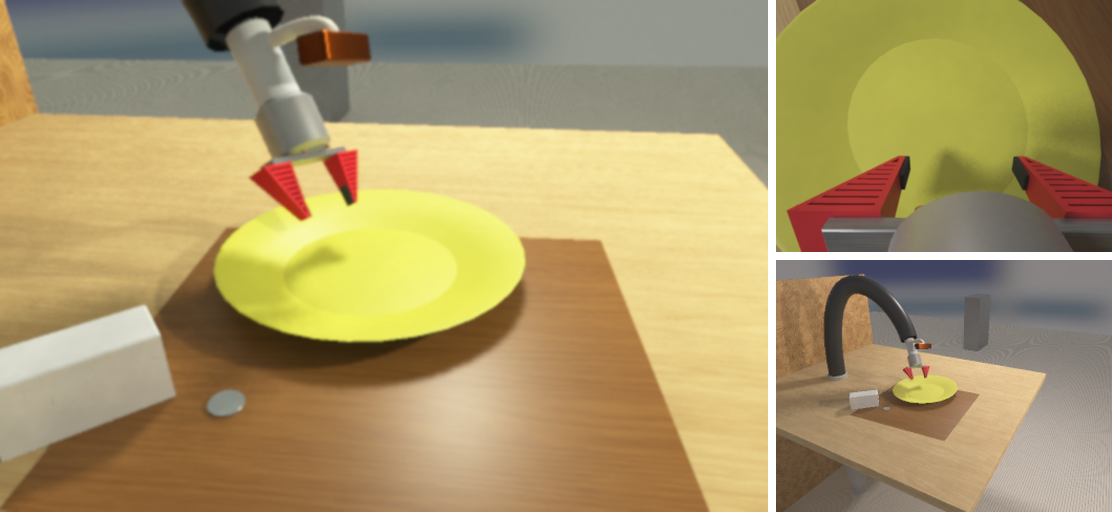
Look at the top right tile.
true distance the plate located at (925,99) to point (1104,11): 25 centimetres
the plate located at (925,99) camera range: 17 centimetres
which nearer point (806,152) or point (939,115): point (806,152)
